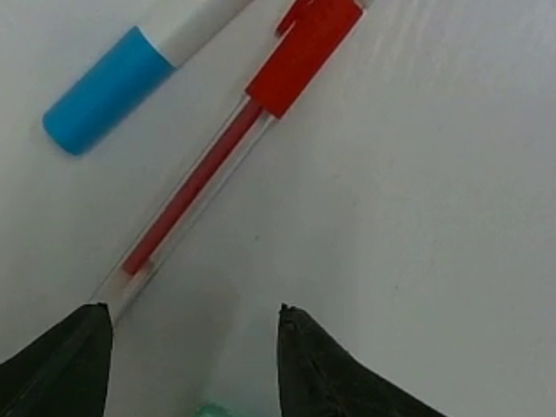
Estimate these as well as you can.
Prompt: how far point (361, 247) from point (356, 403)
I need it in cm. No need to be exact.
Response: 8 centimetres

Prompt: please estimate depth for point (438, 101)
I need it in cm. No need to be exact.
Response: 16 centimetres

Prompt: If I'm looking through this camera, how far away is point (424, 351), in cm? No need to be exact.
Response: 18 centimetres

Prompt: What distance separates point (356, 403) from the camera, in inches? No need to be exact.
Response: 4 inches

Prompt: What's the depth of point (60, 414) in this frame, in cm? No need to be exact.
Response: 11 centimetres

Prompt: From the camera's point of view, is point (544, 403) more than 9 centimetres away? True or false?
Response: True

